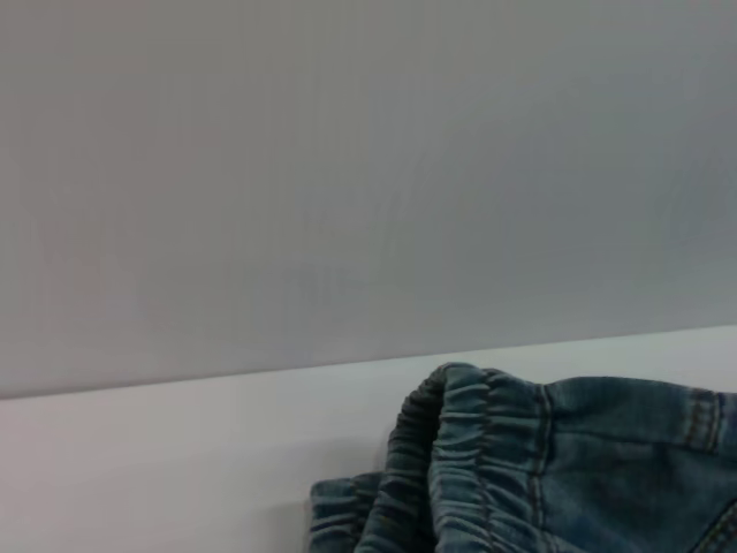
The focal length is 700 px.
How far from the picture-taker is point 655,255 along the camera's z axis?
0.379m

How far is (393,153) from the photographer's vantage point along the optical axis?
299 millimetres

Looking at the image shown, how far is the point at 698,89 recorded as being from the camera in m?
0.315

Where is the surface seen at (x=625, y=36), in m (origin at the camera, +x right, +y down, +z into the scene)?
(0.109, -0.099, 0.289)

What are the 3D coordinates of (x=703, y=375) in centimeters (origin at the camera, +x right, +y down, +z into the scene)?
(19.1, 5.3, 39.4)

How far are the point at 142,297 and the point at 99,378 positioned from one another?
0.053m

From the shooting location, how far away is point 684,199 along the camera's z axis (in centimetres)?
35.7

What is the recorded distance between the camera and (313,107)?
27.7 cm

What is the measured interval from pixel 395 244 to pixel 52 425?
0.586ft

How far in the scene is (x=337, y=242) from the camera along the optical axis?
1.058 feet

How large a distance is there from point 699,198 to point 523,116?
120 mm

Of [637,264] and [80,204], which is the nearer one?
[80,204]

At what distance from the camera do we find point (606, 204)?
34.7 cm

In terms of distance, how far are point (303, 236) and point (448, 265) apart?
78 millimetres

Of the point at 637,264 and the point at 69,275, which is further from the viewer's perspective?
the point at 637,264

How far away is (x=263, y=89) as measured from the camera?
26.8cm

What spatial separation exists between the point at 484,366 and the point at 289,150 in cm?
17.0

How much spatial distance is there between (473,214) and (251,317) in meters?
0.117

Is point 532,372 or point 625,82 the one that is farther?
point 532,372

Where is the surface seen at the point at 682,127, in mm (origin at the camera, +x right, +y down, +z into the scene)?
(149, -70, 326)

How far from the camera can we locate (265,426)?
1.097 feet
